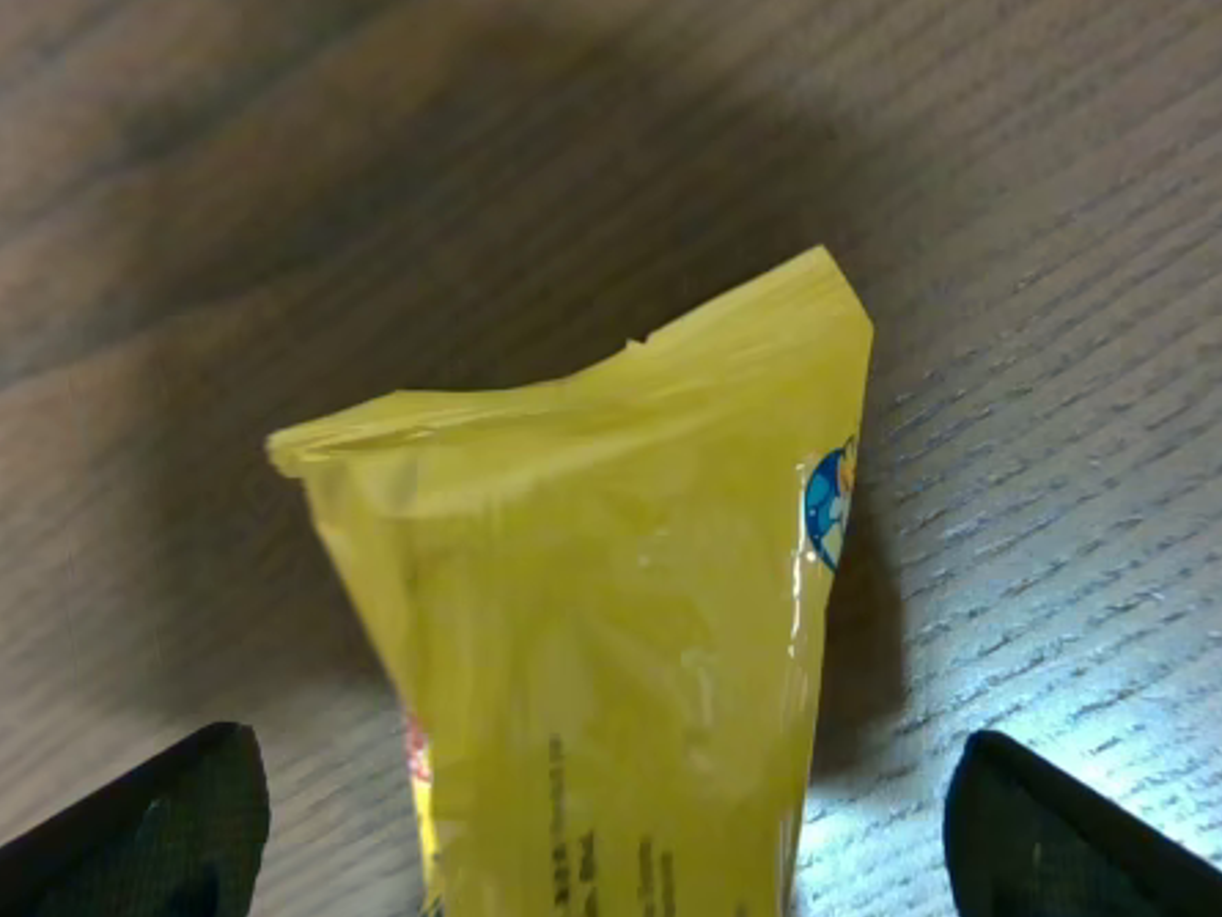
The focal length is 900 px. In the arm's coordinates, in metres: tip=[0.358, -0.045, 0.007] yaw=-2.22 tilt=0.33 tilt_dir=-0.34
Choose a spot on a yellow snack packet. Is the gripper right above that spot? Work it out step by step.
Yellow snack packet: at (583, 523)
Where the gripper would land: (592, 776)
Gap right in the picture ≈ 0.000 m
Gap up in the picture ≈ 0.029 m
Picture right, in the arm's axes = (cos(yaw), sin(yaw)) = (cos(-2.22), sin(-2.22)) = (-0.605, -0.797)
Picture up, in the arm's axes = (-sin(yaw), cos(yaw)) = (0.797, -0.605)
Move = gap right × picture right + gap up × picture up = 0.000 × (-0.605, -0.797) + 0.029 × (0.797, -0.605) = (0.023, -0.018) m
New position = tip + move = (0.358, -0.045) + (0.023, -0.018) = (0.381, -0.063) m
Length of the move = √(0.023² + (-0.018)²) = 0.029 m
Lined up (within 0.02 m)? 0.029 ≥ 0.02, so no
